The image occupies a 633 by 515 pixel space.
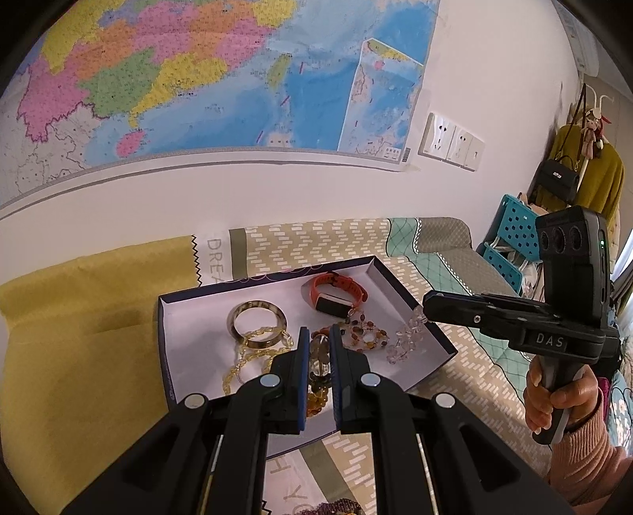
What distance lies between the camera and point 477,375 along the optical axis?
0.253m

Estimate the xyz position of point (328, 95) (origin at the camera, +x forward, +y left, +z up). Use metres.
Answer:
(0.256, -0.015, 0.233)

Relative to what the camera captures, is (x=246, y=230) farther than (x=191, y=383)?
Yes

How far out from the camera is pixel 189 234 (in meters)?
0.296

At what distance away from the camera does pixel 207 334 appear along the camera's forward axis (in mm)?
234

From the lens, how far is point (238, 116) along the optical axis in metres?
0.230

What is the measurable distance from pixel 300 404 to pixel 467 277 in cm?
47.5

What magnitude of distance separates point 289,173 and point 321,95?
11.8cm

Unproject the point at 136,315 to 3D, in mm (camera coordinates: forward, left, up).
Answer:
(232, 219, -51)

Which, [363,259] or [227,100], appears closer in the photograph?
[227,100]

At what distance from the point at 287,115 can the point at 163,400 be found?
0.342 metres

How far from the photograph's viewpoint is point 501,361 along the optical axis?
27.3 cm

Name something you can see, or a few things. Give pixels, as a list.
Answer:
- box (408,308)
- clear crystal strand (405,341)

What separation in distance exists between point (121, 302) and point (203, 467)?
0.292 metres

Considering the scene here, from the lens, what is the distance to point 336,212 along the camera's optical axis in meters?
0.393

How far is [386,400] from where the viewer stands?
0.223 ft

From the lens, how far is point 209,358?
0.707ft

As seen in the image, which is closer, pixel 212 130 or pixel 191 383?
pixel 191 383
